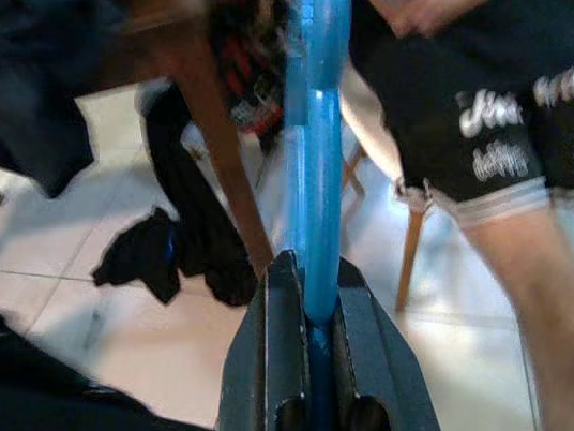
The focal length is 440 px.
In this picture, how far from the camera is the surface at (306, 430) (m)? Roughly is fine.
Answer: 0.07 m
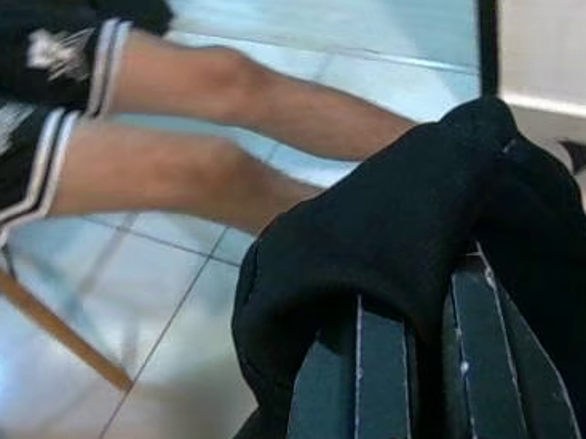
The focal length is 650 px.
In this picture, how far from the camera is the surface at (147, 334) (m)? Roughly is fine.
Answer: 1.11 m
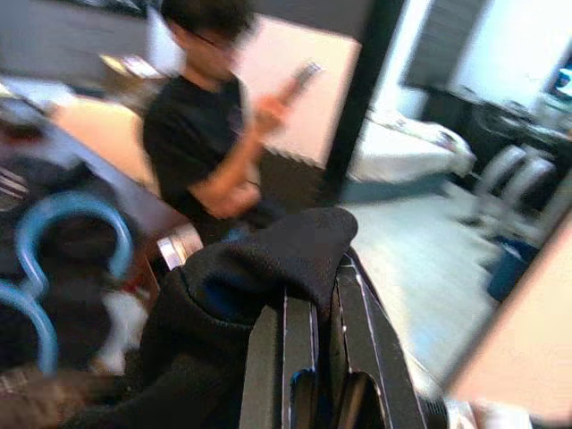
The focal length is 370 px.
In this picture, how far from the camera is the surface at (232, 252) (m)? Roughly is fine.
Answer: 0.10 m
